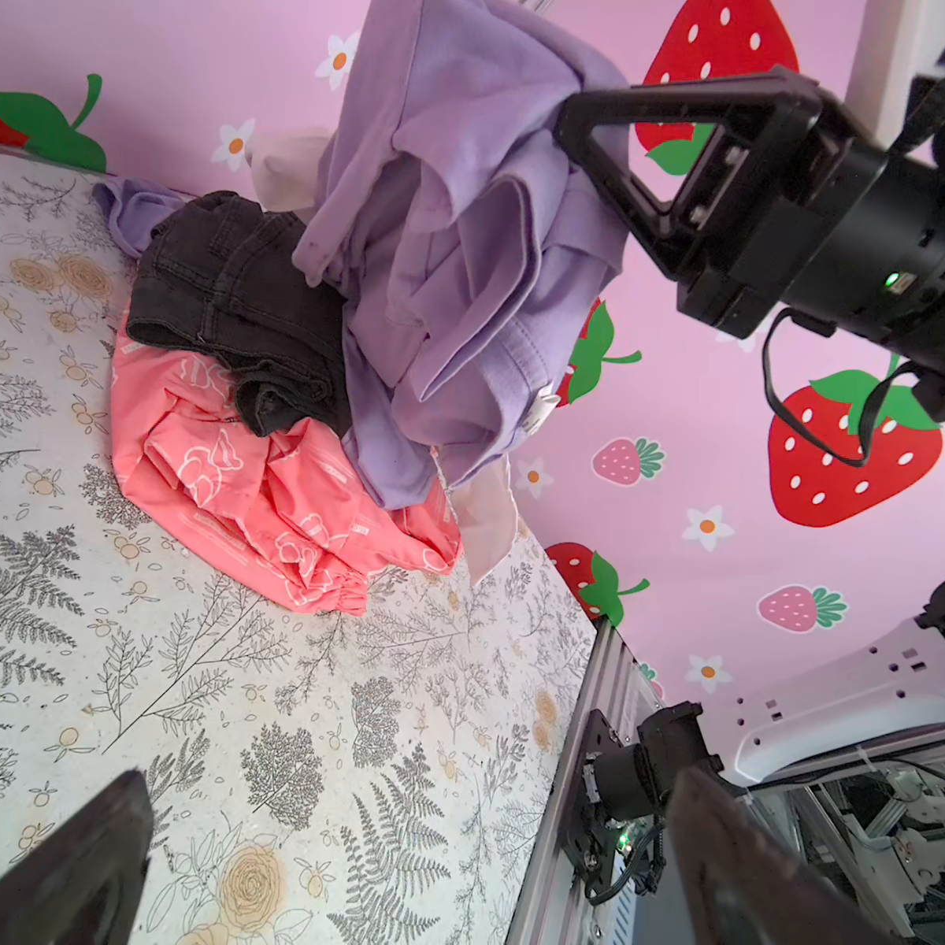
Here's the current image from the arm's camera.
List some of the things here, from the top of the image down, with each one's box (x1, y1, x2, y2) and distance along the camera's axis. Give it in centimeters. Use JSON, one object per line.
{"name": "black denim garment", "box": [126, 191, 350, 436], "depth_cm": 39.5}
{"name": "coral pink garment", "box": [110, 331, 461, 615], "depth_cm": 39.5}

